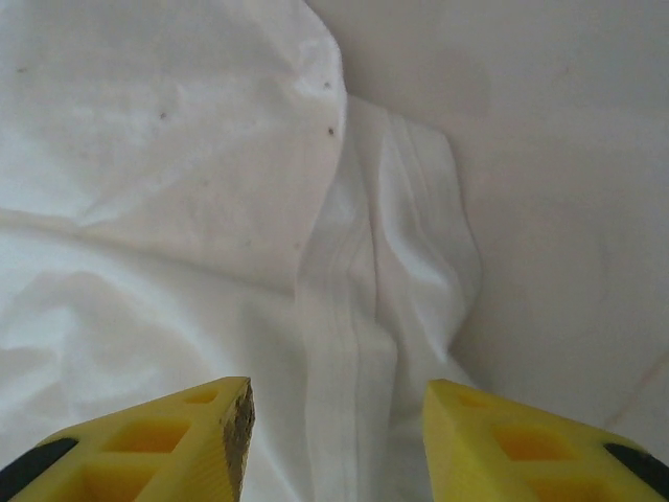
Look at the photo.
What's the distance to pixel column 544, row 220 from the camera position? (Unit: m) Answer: approximately 0.140 metres
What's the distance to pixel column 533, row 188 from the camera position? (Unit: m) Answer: approximately 0.140 metres
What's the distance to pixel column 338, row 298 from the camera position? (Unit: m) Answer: approximately 0.164 metres
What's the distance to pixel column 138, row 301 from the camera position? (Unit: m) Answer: approximately 0.185 metres
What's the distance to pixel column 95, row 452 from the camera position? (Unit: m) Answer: approximately 0.061 metres
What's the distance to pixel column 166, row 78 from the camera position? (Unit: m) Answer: approximately 0.179 metres
